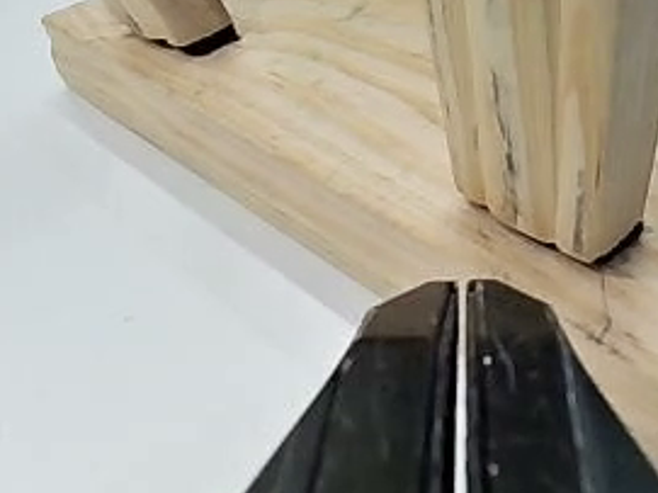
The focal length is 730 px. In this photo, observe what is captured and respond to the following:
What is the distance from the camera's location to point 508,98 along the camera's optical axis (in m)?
0.12

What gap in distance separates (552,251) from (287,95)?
0.312 feet

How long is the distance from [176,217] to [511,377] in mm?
156

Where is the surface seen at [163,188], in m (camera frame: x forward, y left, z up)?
(0.226, 0.046, 0.017)

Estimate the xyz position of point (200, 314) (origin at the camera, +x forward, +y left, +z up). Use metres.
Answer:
(0.184, 0.030, -0.016)

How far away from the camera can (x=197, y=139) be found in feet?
0.69

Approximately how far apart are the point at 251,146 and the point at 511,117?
0.09 meters

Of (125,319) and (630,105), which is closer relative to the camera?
(630,105)

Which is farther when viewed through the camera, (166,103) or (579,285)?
(166,103)

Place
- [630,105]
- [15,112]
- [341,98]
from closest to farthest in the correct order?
[630,105] < [341,98] < [15,112]

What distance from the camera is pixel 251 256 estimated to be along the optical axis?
0.645ft

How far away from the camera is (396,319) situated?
8.4 cm

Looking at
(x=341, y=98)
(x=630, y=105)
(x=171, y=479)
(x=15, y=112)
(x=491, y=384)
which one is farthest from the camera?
(x=15, y=112)

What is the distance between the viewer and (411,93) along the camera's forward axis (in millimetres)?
193

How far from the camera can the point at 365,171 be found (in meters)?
0.17

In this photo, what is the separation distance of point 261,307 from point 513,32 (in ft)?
0.32

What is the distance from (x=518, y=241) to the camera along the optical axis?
0.13 metres

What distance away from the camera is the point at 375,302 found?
0.18 meters

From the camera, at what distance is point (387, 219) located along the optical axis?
15.4 centimetres

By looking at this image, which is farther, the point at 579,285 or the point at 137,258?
the point at 137,258

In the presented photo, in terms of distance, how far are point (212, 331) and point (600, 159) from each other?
0.10 m

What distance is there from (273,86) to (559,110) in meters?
0.11

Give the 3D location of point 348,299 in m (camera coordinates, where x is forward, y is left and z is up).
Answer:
(0.179, -0.005, -0.013)
